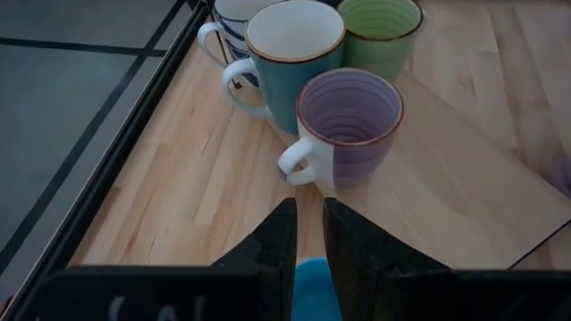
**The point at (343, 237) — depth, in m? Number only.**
0.079

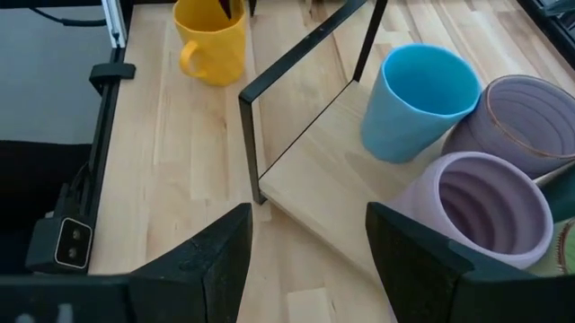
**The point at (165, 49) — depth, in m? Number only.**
0.463

